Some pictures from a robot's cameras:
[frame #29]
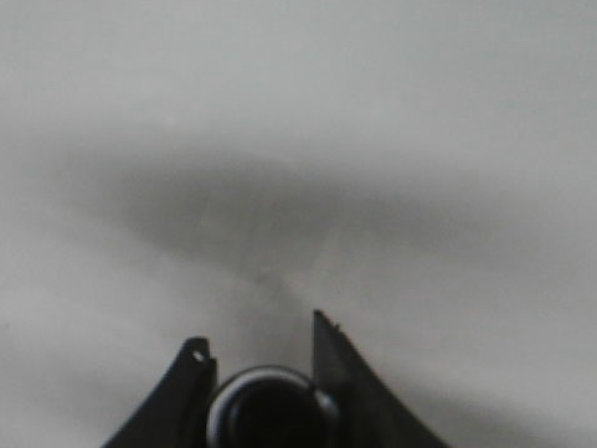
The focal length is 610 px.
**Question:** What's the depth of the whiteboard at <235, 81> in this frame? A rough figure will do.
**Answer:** 17 centimetres

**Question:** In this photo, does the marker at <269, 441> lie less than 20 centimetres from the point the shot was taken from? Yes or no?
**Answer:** Yes

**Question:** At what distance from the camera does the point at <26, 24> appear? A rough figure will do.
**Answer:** 17 centimetres

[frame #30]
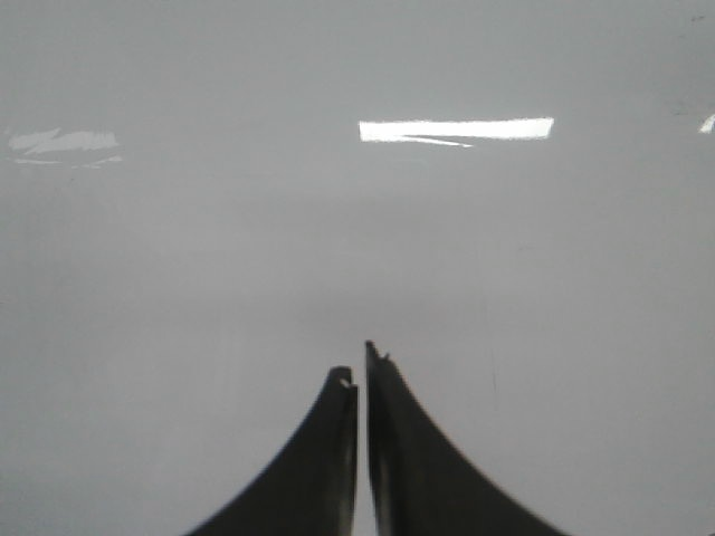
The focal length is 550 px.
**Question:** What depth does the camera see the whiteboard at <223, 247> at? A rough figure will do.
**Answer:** 39 centimetres

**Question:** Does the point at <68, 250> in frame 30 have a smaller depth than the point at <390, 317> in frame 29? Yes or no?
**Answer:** No

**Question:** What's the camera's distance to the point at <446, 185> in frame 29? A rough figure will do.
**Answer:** 16 centimetres

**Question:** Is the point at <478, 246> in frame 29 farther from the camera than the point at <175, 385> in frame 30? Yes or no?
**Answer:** No

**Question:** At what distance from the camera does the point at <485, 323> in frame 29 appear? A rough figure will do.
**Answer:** 16 centimetres

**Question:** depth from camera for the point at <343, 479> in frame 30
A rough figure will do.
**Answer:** 7 centimetres

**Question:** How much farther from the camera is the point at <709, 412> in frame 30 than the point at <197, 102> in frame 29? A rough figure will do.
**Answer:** 21 centimetres

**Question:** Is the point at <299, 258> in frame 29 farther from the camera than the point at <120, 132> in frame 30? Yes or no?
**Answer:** No

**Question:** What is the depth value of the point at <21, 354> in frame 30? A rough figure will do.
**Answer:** 42 centimetres

